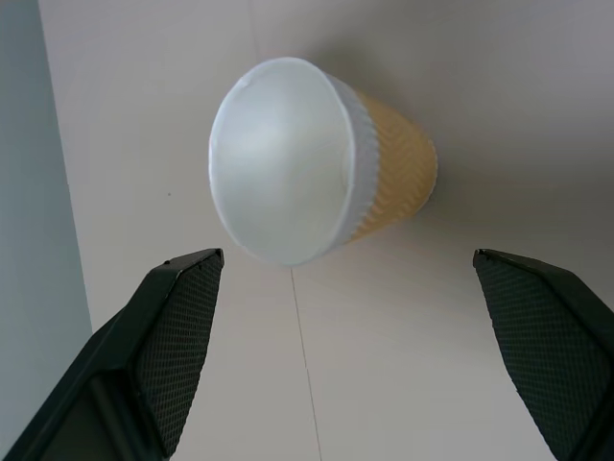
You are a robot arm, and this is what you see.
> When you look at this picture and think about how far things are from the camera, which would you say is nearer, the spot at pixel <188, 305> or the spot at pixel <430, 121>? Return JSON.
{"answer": "spot at pixel <188, 305>"}
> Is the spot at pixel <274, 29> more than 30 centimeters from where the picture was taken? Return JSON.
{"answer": false}
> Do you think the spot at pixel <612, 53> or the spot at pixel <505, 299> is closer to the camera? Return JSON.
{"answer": "spot at pixel <505, 299>"}
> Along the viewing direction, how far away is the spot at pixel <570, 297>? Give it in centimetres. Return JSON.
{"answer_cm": 7.0}
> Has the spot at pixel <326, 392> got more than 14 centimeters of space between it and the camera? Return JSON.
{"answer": true}
